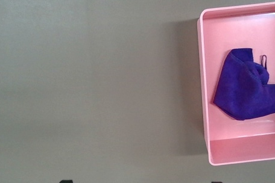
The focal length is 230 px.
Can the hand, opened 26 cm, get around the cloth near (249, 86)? yes
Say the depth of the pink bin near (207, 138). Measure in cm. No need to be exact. Roughly 50 cm.
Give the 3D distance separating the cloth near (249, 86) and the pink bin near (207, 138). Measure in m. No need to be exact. It comes to 0.15 m.
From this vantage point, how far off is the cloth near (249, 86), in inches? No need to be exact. Approximately 21 in.
